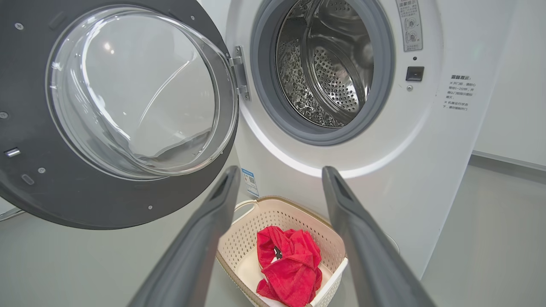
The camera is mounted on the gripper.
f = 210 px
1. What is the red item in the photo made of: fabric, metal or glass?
Fabric
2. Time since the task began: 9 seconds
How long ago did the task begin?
9 seconds
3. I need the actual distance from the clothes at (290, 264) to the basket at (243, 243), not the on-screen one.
Roughly 0.202 m.
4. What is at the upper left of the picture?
It is an open round door with a clear window.
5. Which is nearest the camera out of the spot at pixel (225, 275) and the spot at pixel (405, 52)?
The spot at pixel (405, 52).
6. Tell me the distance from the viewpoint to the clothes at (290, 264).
Roughly 0.423 m.
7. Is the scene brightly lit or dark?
Brightly lit
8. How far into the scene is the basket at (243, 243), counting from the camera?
Roughly 0.586 m.
